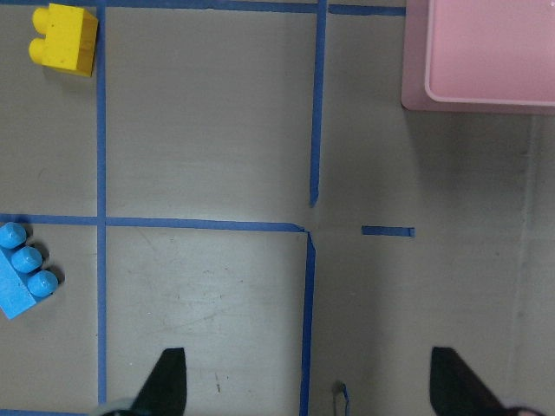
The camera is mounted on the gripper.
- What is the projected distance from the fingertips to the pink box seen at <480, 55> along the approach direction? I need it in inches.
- 11.8 inches or so.
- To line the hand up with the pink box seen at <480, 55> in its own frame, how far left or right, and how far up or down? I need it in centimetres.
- Shift 20.2 centimetres right and 19.2 centimetres up.
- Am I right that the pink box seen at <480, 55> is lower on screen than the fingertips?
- No.
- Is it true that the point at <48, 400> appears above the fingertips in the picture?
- No.
